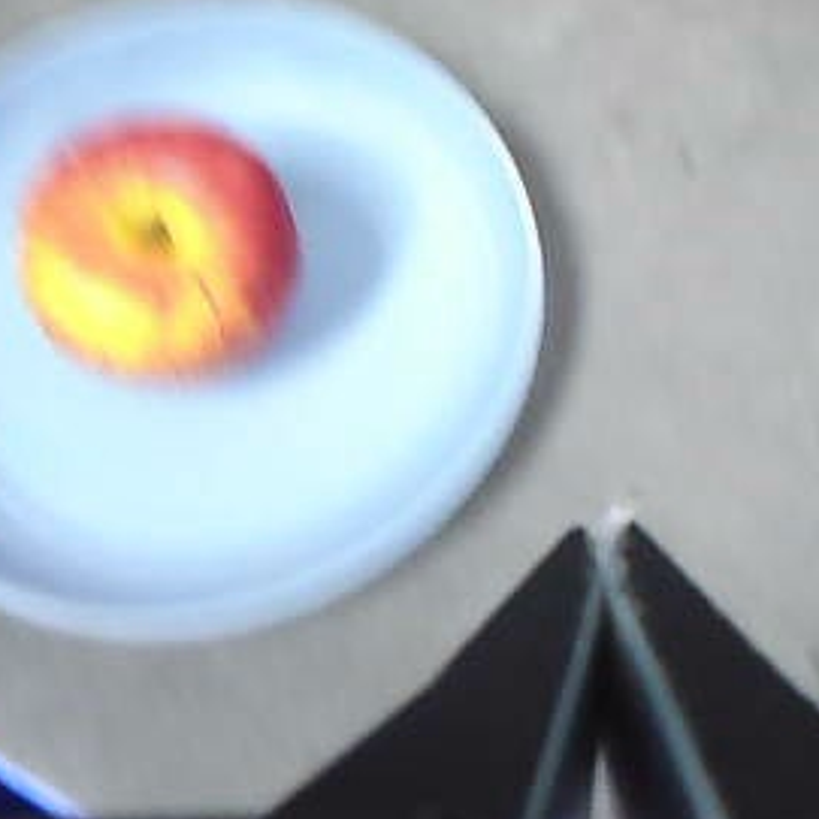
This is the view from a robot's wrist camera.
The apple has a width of 0.067m.
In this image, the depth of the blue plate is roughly 0.381m.
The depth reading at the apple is 0.339m.
